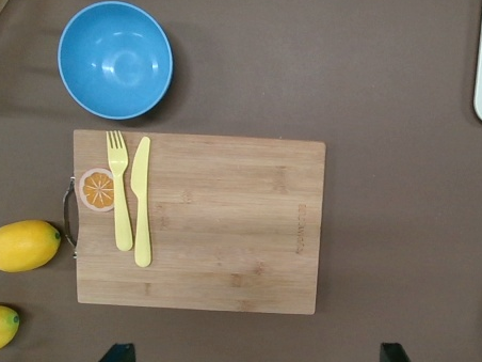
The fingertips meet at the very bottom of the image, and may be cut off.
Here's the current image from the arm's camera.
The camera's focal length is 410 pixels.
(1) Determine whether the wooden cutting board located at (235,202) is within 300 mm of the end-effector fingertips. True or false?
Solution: false
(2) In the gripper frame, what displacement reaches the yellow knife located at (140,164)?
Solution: left by 179 mm / up by 69 mm / forward by 380 mm
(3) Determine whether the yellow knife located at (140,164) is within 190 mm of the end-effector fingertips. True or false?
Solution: false
